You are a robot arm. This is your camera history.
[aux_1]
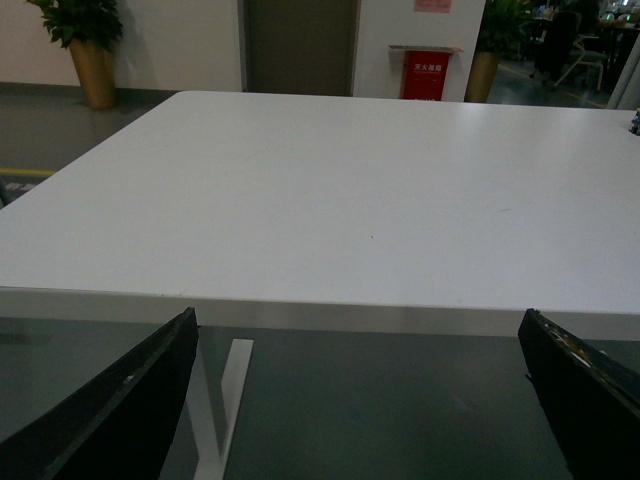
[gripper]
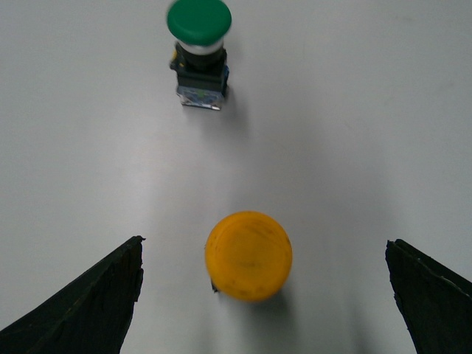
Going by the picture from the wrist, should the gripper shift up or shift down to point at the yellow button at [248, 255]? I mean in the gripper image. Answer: Needs to go down.
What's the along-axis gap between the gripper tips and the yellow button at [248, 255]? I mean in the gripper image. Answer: About 0.5 inches.
